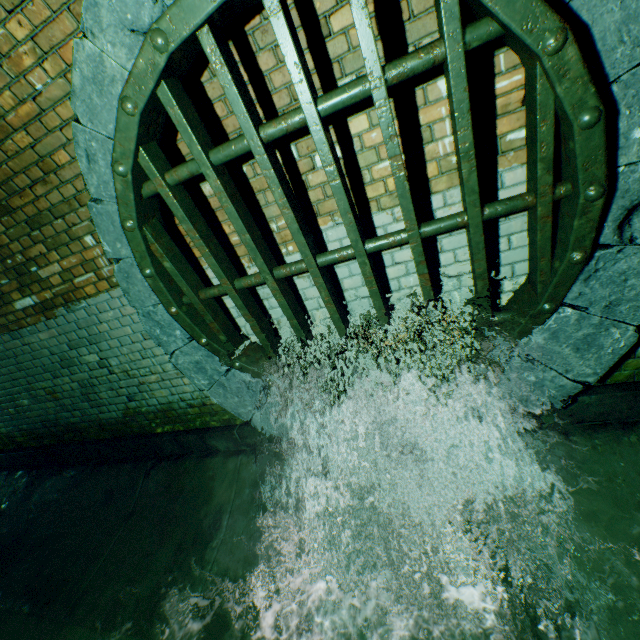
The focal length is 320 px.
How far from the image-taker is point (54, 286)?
3006mm

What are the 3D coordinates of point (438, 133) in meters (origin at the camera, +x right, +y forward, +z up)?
(0.66, 1.79, 1.04)

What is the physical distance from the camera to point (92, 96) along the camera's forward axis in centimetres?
176

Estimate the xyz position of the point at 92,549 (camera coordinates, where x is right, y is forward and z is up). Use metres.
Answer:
(-2.23, 3.13, -2.25)

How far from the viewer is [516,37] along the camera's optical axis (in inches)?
45.4

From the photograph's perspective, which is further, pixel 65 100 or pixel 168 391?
pixel 168 391

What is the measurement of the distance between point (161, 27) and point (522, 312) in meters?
2.25

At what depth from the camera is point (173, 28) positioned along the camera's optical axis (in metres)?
1.26

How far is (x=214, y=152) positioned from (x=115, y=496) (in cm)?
379

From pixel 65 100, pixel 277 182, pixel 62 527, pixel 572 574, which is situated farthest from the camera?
pixel 62 527

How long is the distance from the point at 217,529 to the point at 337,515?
3.70ft

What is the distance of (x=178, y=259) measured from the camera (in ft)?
6.97

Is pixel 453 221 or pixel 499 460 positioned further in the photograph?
pixel 499 460

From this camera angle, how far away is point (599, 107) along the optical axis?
4.00ft

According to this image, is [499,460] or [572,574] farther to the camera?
[499,460]

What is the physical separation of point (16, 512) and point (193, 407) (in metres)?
2.95

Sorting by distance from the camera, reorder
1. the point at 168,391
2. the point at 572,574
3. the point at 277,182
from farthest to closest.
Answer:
the point at 168,391 > the point at 572,574 > the point at 277,182

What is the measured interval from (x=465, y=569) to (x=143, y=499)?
3.08 metres

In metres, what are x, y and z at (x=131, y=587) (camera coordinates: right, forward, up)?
(-1.56, 2.66, -2.22)

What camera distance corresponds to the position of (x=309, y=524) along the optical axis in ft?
8.33

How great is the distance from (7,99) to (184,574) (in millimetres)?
3622

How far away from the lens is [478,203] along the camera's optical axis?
61.0 inches

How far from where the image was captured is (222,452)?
332cm
